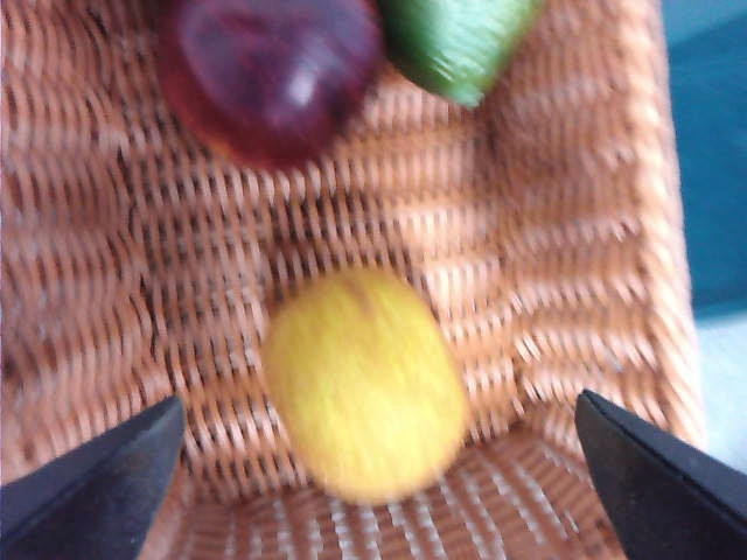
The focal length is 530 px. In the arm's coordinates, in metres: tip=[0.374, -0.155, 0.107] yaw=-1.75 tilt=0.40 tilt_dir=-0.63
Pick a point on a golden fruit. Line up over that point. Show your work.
Golden fruit: at (363, 384)
Where the gripper would land: (369, 386)
Gap right in the image ~ -0.002 m
Gap up in the image ~ 0.001 m
Image right, in the arm's axes = (cos(yaw), sin(yaw)) = (cos(-1.75), sin(-1.75)) = (-0.178, -0.984)
Image up, in the arm's axes = (-sin(yaw), cos(yaw)) = (0.984, -0.178)
Move = gap right * image right + gap up * image up = -0.002 * (-0.178, -0.984) + 0.001 * (0.984, -0.178) = (0.001, 0.002) m
New position = tip + move = (0.374, -0.155) + (0.001, 0.002) = (0.375, -0.153) m
Distance to move = sqrt(0.001**2 + 0.002**2) = 0.002 m
Already lined up (within 0.02 m)? 0.002 < 0.02, so yes
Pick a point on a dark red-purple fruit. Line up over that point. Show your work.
Dark red-purple fruit: at (272, 71)
Where the gripper would land: (369, 386)
Gap right in the image ~ -0.026 m
Gap up in the image ~ 0.081 m
Image right, in the arm's axes = (cos(yaw), sin(yaw)) = (cos(-1.75), sin(-1.75)) = (-0.178, -0.984)
Image up, in the arm's axes = (-sin(yaw), cos(yaw)) = (0.984, -0.178)
Move = gap right * image right + gap up * image up = -0.026 * (-0.178, -0.984) + 0.081 * (0.984, -0.178) = (0.084, 0.011) m
New position = tip + move = (0.374, -0.155) + (0.084, 0.011) = (0.458, -0.144) m
Distance to move = sqrt(0.084**2 + 0.011**2) = 0.085 m
Already lined up (within 0.02 m)? 0.085 >= 0.02, so no
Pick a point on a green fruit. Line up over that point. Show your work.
Green fruit: at (458, 41)
Where the gripper would land: (369, 386)
Gap right in the image ~ 0.025 m
Gap up in the image ~ 0.097 m
Image right, in the arm's axes = (cos(yaw), sin(yaw)) = (cos(-1.75), sin(-1.75)) = (-0.178, -0.984)
Image up, in the arm's axes = (-sin(yaw), cos(yaw)) = (0.984, -0.178)
Move = gap right * image right + gap up * image up = 0.025 * (-0.178, -0.984) + 0.097 * (0.984, -0.178) = (0.091, -0.042) m
New position = tip + move = (0.374, -0.155) + (0.091, -0.042) = (0.465, -0.197) m
Distance to move = sqrt(0.091**2 + (-0.042)**2) = 0.100 m
Already lined up (within 0.02 m)? 0.100 >= 0.02, so no
